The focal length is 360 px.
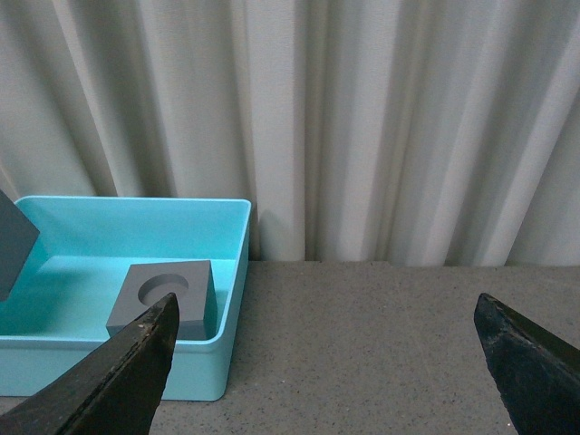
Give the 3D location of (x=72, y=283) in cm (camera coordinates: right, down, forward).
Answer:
(-30.7, 8.6, 50.3)

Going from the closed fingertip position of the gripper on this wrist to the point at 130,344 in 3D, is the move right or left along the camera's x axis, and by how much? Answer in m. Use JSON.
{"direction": "left", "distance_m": 0.042}

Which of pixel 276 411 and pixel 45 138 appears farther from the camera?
pixel 45 138

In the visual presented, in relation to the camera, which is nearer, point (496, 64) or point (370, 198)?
point (496, 64)

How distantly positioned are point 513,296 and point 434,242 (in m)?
0.126

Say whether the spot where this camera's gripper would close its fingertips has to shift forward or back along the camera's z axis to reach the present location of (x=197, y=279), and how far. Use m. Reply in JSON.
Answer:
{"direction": "forward", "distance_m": 0.288}

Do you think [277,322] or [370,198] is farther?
[370,198]

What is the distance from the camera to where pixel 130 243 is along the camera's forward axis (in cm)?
53.9

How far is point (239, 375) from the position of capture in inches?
15.19

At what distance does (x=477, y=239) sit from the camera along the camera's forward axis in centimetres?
55.9

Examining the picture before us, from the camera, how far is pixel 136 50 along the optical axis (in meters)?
0.436

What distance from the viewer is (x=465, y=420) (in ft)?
1.140

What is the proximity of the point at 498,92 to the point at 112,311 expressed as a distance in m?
0.499

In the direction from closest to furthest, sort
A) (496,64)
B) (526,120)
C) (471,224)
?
(496,64) → (526,120) → (471,224)

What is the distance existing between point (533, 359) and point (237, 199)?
44.5cm

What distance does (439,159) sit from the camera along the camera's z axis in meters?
0.479

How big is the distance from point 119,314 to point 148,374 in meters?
0.300

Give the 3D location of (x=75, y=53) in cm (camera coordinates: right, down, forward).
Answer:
(-23.6, -18.4, 39.1)

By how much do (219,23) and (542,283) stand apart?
55.8cm

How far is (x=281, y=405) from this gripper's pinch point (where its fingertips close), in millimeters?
304

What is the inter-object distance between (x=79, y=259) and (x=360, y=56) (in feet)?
1.615

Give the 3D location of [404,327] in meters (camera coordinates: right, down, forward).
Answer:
(0.141, 0.131, 0.445)

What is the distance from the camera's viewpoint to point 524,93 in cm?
44.5

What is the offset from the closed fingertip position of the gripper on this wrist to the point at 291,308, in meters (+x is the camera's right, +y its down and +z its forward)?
(-0.007, 0.090, 0.371)

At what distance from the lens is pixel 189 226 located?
0.520 m

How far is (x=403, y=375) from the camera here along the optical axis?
0.389 metres

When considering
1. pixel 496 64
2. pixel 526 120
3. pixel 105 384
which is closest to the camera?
pixel 105 384
